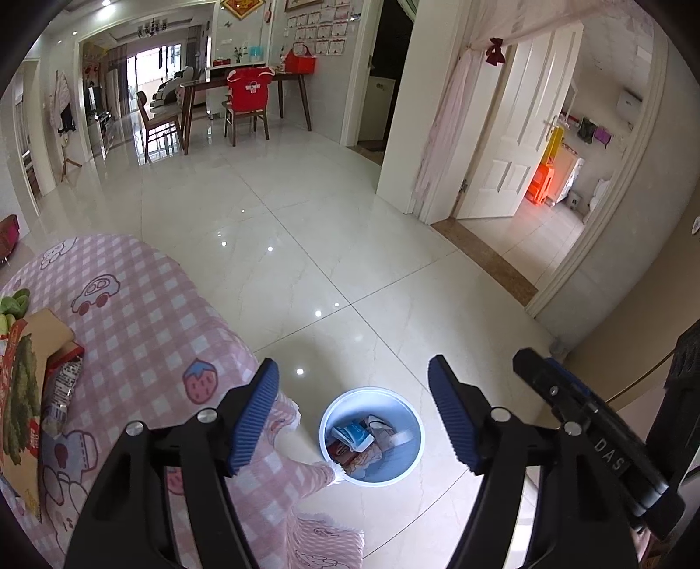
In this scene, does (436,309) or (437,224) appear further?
(437,224)

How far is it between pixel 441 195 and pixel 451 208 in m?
0.201

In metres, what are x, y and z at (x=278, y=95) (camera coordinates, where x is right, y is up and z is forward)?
(-0.925, 2.500, 2.651)

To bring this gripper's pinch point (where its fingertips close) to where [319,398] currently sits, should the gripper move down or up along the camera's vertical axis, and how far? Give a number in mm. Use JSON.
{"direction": "down", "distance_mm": 310}

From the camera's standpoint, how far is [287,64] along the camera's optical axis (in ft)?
6.711

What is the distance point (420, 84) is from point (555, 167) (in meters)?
2.223

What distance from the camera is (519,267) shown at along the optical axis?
149.1 cm

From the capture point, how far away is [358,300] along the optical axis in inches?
44.05

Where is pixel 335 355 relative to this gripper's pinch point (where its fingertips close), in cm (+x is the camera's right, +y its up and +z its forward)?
(-5.7, -18.7, 81.2)

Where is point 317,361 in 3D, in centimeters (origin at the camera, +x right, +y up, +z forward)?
(-12.1, -23.9, 91.6)

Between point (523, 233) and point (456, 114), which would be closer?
point (456, 114)

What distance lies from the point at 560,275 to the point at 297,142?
2.456m

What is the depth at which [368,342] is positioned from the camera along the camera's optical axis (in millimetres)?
998

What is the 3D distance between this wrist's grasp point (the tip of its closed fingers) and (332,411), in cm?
52.5

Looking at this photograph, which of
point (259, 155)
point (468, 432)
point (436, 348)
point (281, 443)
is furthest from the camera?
point (259, 155)

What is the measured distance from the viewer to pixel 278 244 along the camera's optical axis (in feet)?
4.220

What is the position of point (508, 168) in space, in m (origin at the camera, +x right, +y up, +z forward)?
(1.089, 0.865, 1.507)

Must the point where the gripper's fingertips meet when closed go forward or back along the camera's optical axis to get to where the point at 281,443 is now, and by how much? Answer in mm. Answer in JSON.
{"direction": "forward", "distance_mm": 579}

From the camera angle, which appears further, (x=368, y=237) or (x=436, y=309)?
(x=368, y=237)

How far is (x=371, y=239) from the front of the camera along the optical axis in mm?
1411

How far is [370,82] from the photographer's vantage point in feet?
6.513

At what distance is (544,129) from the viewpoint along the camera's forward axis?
1304 millimetres

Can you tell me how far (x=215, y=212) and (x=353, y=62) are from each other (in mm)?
1780

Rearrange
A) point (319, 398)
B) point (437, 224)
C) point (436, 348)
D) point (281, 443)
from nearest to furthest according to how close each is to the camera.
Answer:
point (281, 443) → point (319, 398) → point (436, 348) → point (437, 224)

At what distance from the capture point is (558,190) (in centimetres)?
229.2

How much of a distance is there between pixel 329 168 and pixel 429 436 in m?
1.917

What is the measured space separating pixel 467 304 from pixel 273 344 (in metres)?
0.885
